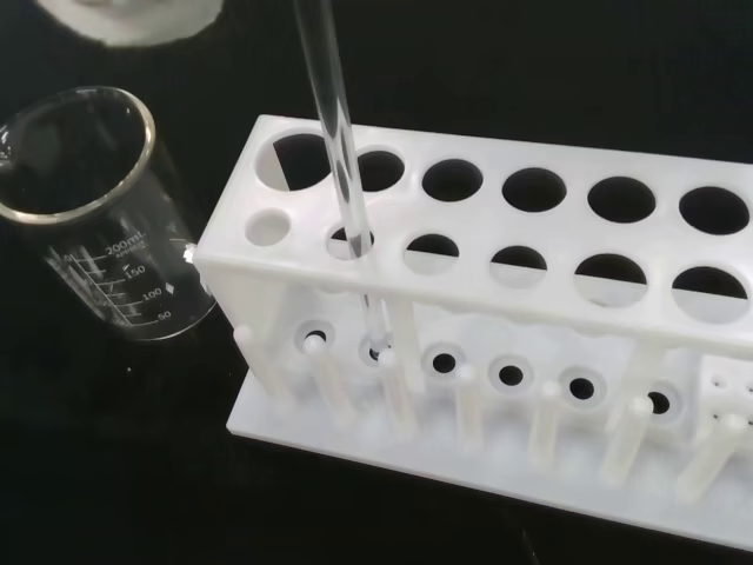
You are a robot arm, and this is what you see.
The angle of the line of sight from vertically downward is 34°.
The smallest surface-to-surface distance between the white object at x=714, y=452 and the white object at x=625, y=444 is 2 cm.
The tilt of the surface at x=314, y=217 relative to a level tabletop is 1°.
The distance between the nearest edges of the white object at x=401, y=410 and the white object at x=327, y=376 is 2 cm.
